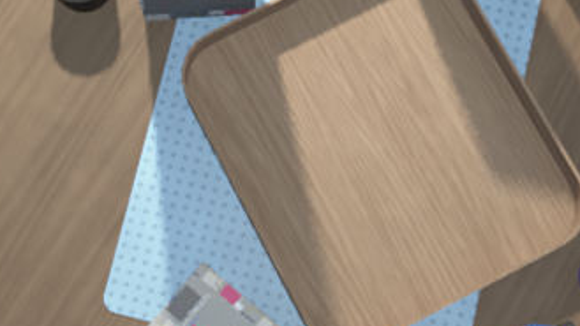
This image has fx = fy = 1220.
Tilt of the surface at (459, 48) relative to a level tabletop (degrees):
0 degrees
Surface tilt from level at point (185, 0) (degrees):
90 degrees
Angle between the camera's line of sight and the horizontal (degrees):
80 degrees
